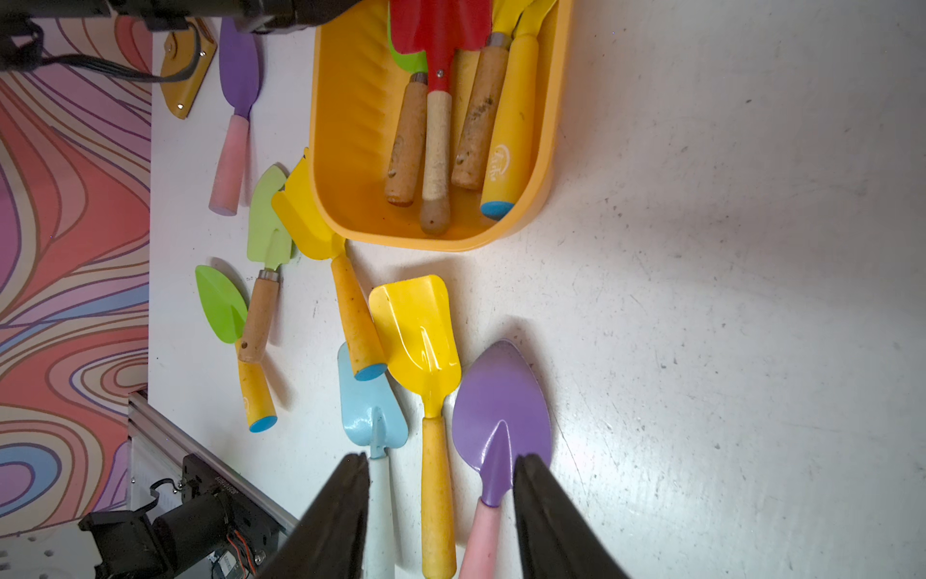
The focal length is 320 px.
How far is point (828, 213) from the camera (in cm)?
15.3
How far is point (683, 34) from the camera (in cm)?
17.7
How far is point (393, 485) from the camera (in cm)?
28.7
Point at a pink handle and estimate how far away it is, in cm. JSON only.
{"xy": [229, 172], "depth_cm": 34.5}
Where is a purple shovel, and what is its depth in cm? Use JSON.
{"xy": [499, 411], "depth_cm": 22.4}
